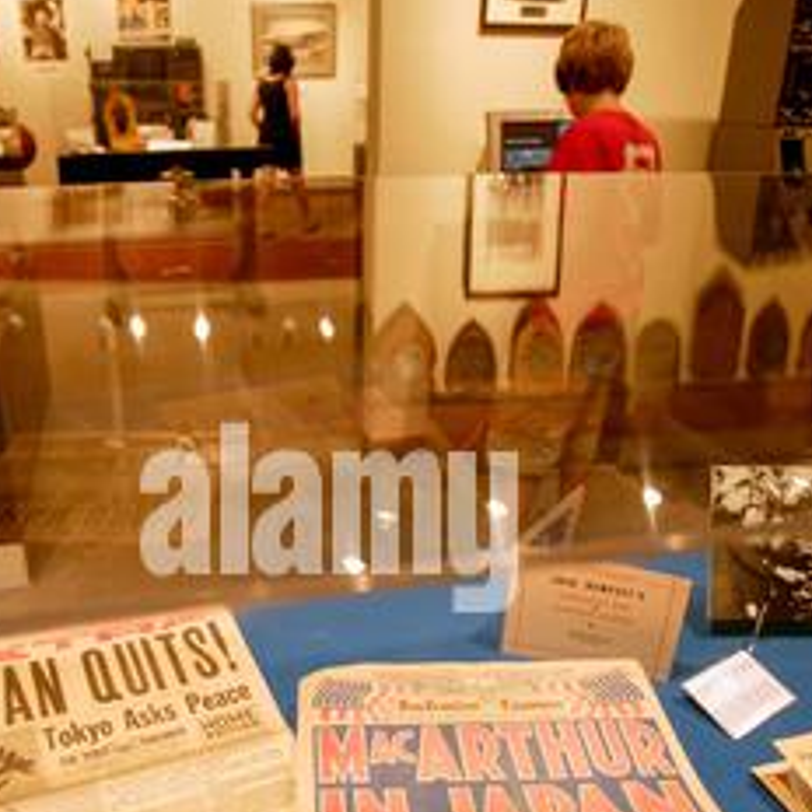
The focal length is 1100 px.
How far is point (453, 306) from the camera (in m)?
2.676
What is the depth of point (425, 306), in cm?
271.2
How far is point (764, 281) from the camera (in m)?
2.747
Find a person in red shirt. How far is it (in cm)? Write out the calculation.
Pixel: (600, 103)
Edge pixels: (589, 19), (610, 169)
Apparent size = √((610 - 589)² + (169 - 19)²) = 151 px
Physical size ≈ 42.4 cm
Depth = focal length · physical size / apparent size = 1100 · 42.4 / 151 = 308.9 cm
